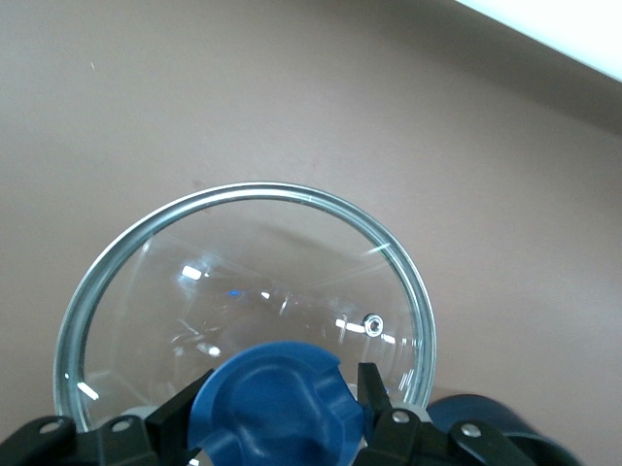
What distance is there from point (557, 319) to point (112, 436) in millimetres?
432

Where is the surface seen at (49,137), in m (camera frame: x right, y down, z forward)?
(-0.254, -0.096, 0.358)

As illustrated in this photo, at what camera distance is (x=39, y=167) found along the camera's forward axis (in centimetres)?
35.9

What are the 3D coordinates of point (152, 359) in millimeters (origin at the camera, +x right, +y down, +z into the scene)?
(-118, 90, 274)

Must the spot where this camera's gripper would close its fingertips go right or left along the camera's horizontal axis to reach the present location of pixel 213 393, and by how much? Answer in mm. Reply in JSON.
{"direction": "left", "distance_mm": 24}

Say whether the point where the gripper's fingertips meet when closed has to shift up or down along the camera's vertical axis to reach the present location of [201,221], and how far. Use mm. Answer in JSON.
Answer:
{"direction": "up", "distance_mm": 77}

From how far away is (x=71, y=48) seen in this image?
356 mm

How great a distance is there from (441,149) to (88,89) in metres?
0.351

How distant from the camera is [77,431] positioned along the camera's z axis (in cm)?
10.2

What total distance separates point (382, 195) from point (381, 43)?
152 mm

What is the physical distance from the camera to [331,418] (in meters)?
0.129

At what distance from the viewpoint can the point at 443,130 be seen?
38.1 cm

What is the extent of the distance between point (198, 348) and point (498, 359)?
0.305 m

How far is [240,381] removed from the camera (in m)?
0.130

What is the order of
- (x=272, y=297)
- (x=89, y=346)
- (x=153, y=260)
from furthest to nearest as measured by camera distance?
(x=272, y=297) → (x=153, y=260) → (x=89, y=346)

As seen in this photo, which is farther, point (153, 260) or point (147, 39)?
point (147, 39)

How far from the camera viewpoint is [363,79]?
0.374 m

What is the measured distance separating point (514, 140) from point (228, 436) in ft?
1.276

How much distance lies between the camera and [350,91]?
37.3 centimetres

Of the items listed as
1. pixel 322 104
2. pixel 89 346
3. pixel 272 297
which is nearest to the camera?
pixel 89 346

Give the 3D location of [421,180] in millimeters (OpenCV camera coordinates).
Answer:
(109, -58, 382)

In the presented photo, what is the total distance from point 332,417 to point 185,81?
0.343 meters

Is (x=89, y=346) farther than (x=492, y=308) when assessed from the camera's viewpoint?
No

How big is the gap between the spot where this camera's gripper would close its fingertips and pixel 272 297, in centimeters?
18.3

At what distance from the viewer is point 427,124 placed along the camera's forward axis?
38.0cm

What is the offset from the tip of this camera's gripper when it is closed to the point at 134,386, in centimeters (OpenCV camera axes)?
(-11.7, 4.4, 10.1)

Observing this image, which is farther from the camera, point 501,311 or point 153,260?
point 501,311
